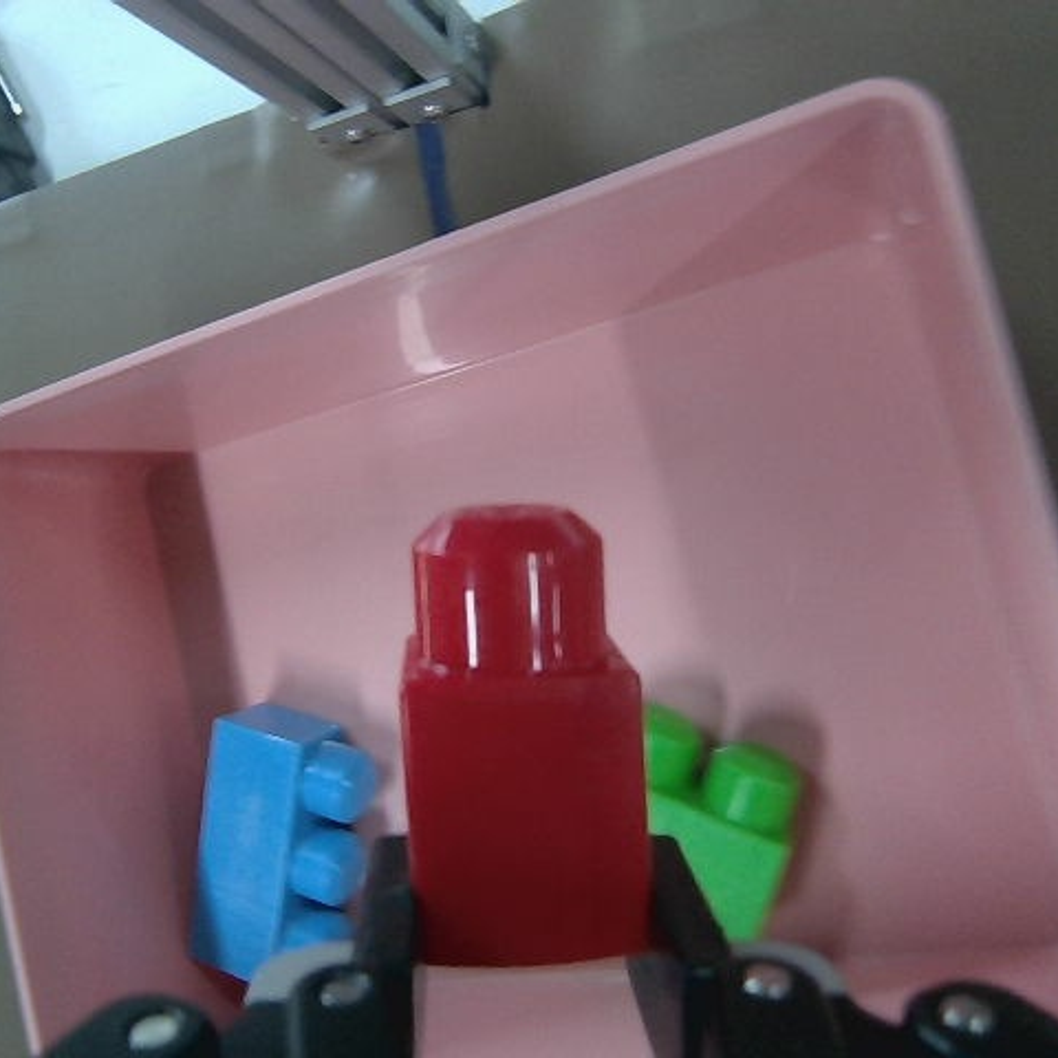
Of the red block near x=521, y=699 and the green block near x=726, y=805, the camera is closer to the red block.
